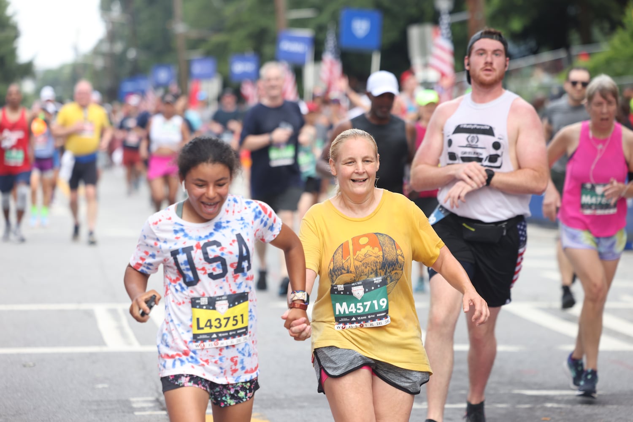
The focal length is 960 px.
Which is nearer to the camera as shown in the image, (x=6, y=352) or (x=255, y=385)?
(x=255, y=385)

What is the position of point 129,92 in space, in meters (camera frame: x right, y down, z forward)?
(-12.27, -7.79, 63.09)

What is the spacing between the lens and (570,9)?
129 feet

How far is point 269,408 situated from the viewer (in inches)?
231

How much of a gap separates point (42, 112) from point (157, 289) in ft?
28.8

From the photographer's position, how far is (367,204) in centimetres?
427

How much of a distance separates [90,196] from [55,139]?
4316 millimetres

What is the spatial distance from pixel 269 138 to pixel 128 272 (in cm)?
572

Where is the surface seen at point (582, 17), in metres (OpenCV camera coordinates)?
(10.10, -7.33, 36.47)

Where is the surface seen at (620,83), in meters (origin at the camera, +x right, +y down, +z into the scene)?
(6.27, -2.63, 19.89)

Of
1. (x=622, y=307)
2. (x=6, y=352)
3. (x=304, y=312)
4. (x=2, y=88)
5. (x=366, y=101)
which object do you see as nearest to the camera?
(x=304, y=312)

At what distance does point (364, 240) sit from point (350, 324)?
37 cm

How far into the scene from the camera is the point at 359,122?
303 inches

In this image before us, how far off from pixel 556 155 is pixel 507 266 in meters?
1.59

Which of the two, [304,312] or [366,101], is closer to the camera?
[304,312]

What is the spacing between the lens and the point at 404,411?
4.08 meters

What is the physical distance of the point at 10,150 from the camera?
13.8 m

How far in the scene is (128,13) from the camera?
78500 mm

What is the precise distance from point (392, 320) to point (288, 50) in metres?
24.9

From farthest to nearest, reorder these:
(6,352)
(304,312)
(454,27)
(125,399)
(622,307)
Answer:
(454,27), (622,307), (6,352), (125,399), (304,312)

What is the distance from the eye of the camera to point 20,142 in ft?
45.2

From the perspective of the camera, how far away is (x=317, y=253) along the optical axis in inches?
165

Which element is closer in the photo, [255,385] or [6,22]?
[255,385]
